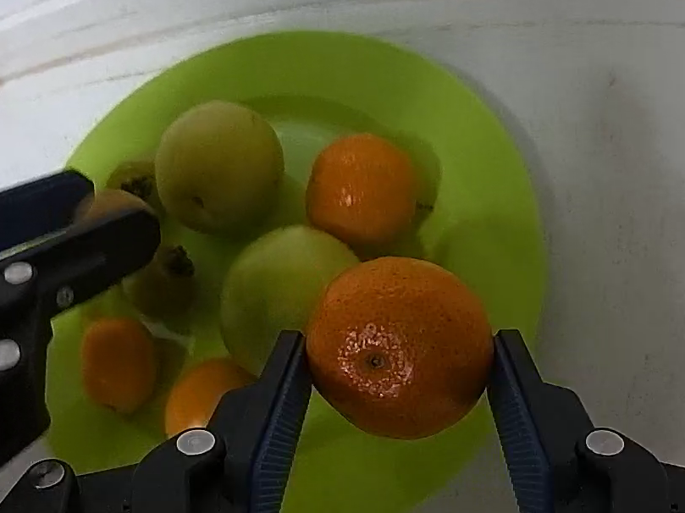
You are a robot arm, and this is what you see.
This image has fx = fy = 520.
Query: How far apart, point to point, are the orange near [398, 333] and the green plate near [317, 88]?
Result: ~14.8 cm
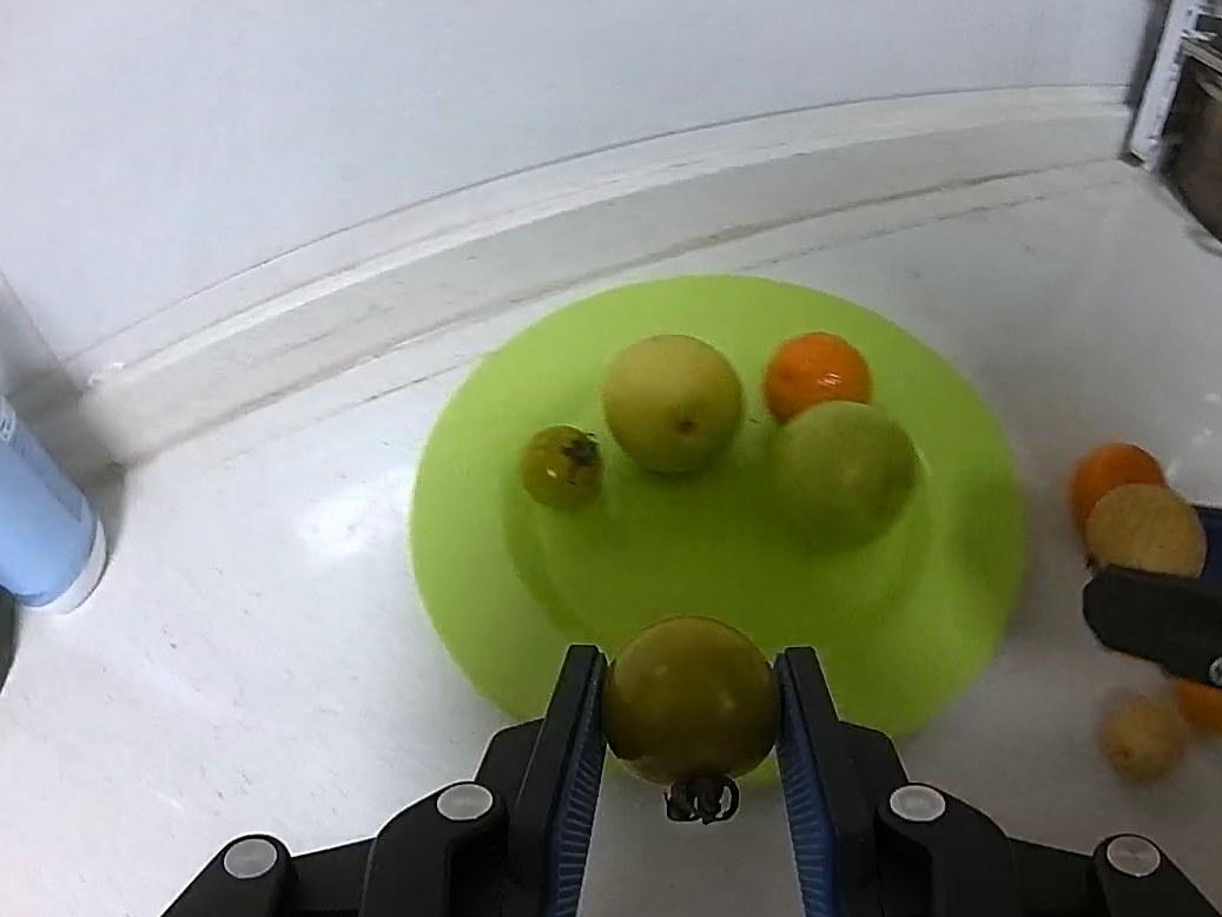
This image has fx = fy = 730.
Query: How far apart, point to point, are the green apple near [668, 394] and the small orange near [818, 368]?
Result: ~5.7 cm
